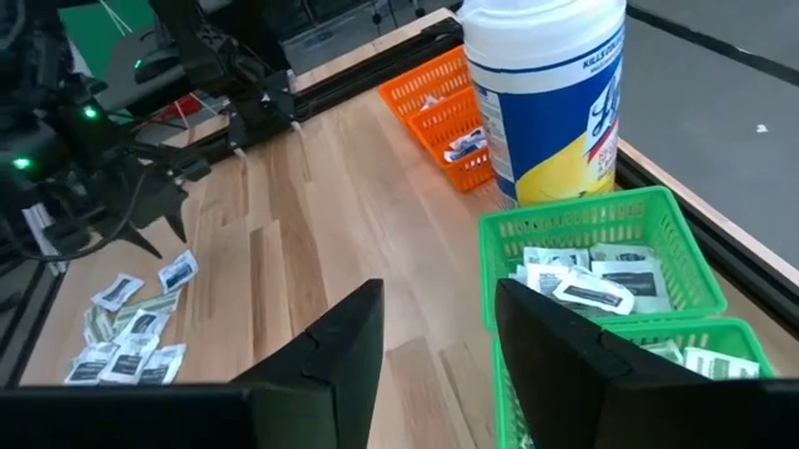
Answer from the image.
The gripper lines up with the white antiseptic packet at (583, 288) by moving to the right.
To line up with the green bin at (633, 217), the gripper should sidestep right.
Vertical direction of the green bin at (633, 217) from the white antiseptic packet at (583, 288) in the frame: up
